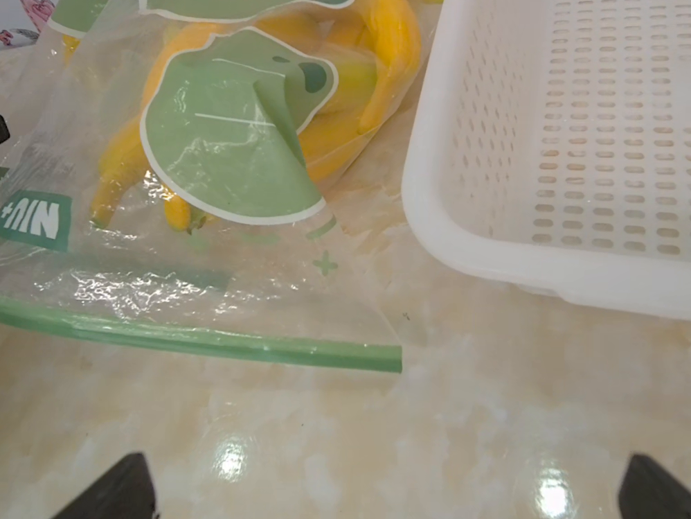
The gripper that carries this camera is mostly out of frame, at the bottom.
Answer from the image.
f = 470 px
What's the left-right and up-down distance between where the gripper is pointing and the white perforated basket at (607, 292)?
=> 6.8 cm to the right, 0.3 cm up.
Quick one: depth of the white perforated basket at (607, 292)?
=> Approximately 14.9 cm.
